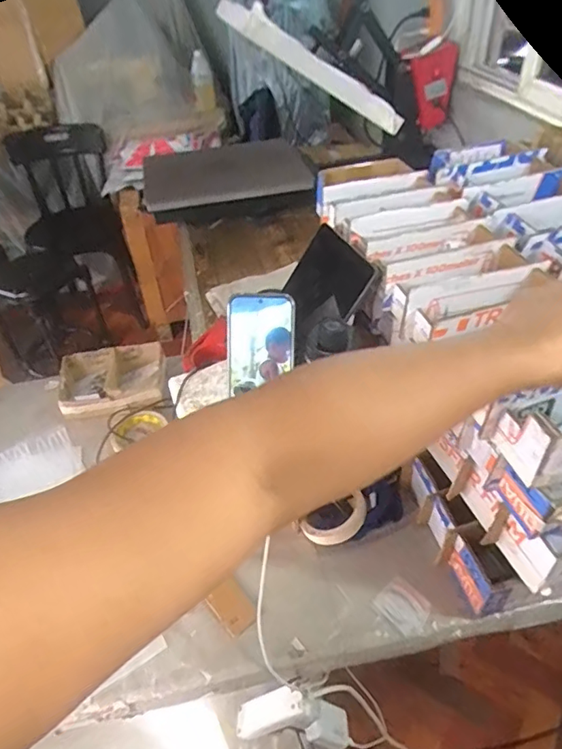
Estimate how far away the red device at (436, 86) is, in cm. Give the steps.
Edge pixels: (429, 51), (442, 124)
Real size ≈ 20.8 cm
Size in the image = sqrt((442 - 429)^2 + (124 - 51)^2) = 74 px
Focal length ≈ 530 px
Distance from the camera = focal length * real size / size in the image = 530 * 20.8 / 74 = 149.0 cm
